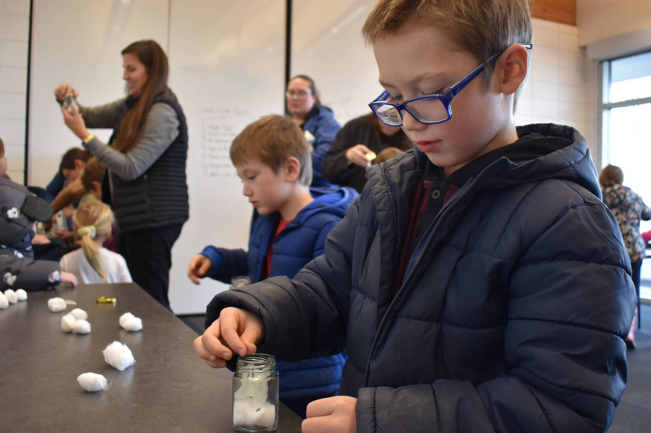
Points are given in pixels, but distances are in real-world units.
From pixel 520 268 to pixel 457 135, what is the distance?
8.3 inches

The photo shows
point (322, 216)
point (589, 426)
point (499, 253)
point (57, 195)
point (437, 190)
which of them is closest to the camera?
point (589, 426)

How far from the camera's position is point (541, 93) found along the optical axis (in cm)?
657

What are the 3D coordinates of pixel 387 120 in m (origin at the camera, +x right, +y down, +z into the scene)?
(0.10, -0.16, 0.96)

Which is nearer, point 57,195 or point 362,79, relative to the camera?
point 57,195

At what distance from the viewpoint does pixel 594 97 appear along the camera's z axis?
269 inches

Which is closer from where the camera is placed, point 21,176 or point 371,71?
point 21,176

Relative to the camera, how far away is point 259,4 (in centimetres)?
503

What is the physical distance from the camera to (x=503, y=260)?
0.71m

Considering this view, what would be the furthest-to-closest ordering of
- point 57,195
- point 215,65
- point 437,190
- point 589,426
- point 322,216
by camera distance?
1. point 215,65
2. point 57,195
3. point 322,216
4. point 437,190
5. point 589,426

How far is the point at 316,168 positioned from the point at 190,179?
188 cm

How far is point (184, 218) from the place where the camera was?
2.75 metres

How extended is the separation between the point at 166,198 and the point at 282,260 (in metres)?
1.25

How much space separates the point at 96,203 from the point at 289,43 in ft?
9.63

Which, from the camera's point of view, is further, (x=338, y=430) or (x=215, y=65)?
(x=215, y=65)

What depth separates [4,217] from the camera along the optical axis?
179 cm

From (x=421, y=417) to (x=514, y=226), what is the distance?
0.87ft

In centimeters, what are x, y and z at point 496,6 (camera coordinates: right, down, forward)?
(24, -30, 80)

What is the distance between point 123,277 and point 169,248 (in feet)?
0.92

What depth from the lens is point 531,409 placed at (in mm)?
615

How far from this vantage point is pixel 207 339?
0.78 m

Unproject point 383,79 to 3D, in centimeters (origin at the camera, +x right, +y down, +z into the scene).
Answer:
(9, -20, 84)

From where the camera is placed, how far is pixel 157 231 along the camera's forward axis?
8.76 feet
